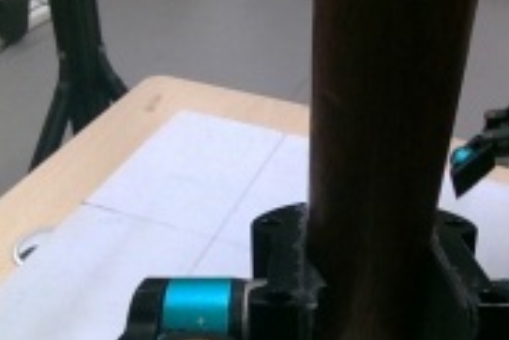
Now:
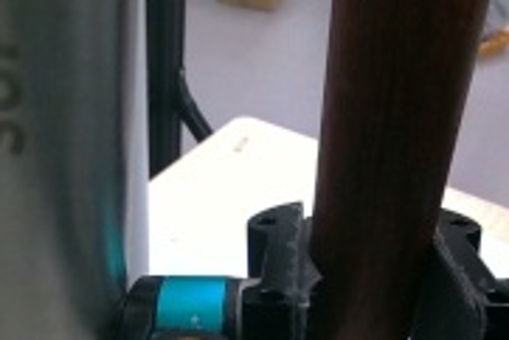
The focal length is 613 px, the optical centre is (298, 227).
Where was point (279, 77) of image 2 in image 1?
[210, 46]
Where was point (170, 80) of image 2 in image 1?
[90, 60]
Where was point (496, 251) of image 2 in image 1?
hidden
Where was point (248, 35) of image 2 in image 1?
[174, 8]
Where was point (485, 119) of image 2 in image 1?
hidden
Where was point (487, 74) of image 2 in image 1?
hidden
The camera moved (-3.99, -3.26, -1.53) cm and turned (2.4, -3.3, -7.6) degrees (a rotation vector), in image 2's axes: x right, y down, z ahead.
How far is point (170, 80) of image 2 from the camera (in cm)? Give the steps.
Same point in image 1: (90, 60)
Lens distortion: small
Corrected for the turn = (90, 60) rotated by (-2.4, 3.3, 7.6) degrees = (152, 67)
Shift in x = 152 − 170 = -18 px
Pixels from centre = 152 − 298 = -146 px
Depth = (focal length × move right − pixels from centre × move ahead) ÷ shift = (613 × (-3.99) − (-146) × (-1.53)) ÷ (-18) = (-2445.87 − 223.38) ÷ (-18) = -2669.25 ÷ (-18) = 148.3 cm
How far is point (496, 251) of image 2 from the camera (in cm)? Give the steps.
Same point in image 1: hidden, so can't triangulate
Estimated depth ≈ 65.7 cm
